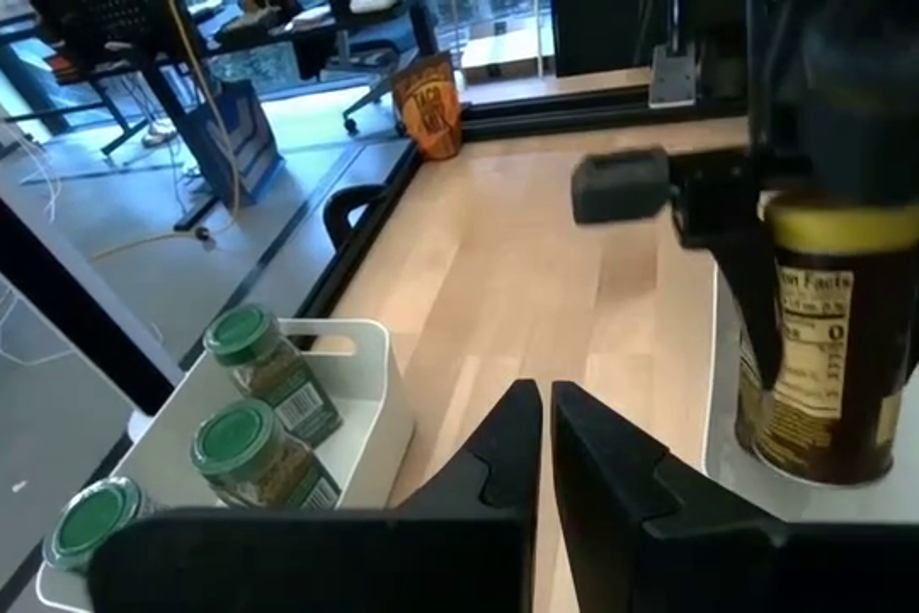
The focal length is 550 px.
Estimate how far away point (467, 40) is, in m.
3.280
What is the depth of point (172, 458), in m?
0.350
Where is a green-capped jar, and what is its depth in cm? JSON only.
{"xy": [249, 348], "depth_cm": 32.8}
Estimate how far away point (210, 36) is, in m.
2.020
